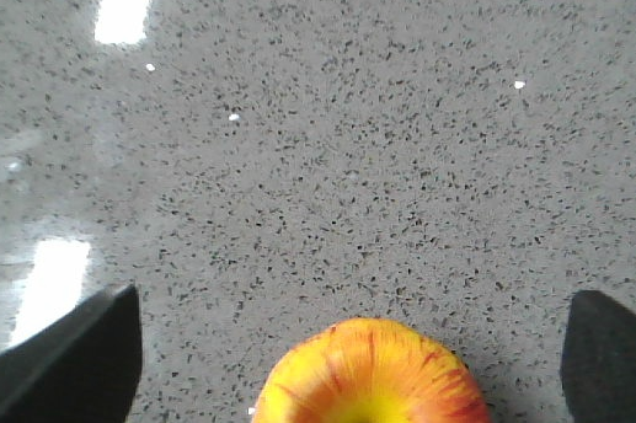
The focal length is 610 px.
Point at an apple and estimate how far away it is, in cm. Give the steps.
Position in the image: (370, 411)
Edge pixels: (255, 405), (486, 405)
Size in pixels = 486 − 255 = 231 px
Real size ≈ 6.6 cm
Distance from the camera = focal length × real size / size in pixels = 610 × 6.6 / 231 = 17.4 cm
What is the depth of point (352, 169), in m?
0.264
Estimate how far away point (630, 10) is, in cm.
30.2
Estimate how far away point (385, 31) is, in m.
0.297
